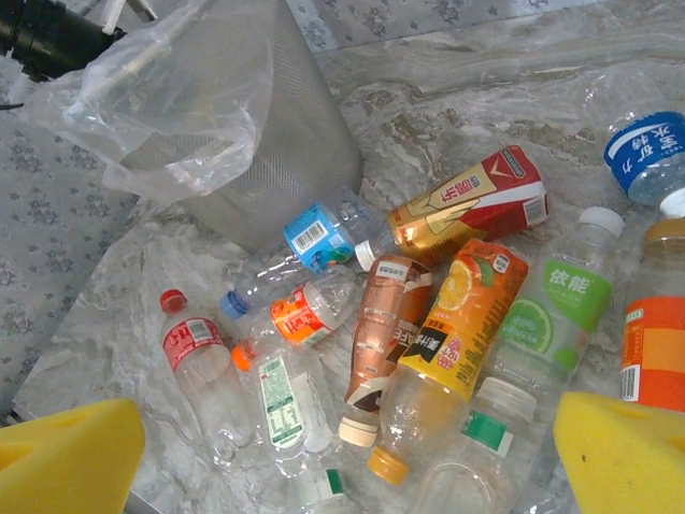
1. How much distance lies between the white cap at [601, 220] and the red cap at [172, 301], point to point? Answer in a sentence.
Between the white cap at [601, 220] and the red cap at [172, 301], the distance is 466mm.
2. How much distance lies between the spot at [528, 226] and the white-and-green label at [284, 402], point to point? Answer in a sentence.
Between the spot at [528, 226] and the white-and-green label at [284, 402], the distance is 272mm.
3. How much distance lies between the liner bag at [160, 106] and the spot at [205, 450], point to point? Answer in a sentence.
Between the liner bag at [160, 106] and the spot at [205, 450], the distance is 343mm.
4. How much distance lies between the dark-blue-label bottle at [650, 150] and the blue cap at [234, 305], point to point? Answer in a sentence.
Between the dark-blue-label bottle at [650, 150] and the blue cap at [234, 305], the distance is 414mm.
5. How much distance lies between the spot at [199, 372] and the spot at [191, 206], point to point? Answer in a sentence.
Between the spot at [199, 372] and the spot at [191, 206], the distance is 173mm.
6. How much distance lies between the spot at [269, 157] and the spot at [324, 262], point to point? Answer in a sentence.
Between the spot at [269, 157] and the spot at [324, 262], the distance is 119mm.
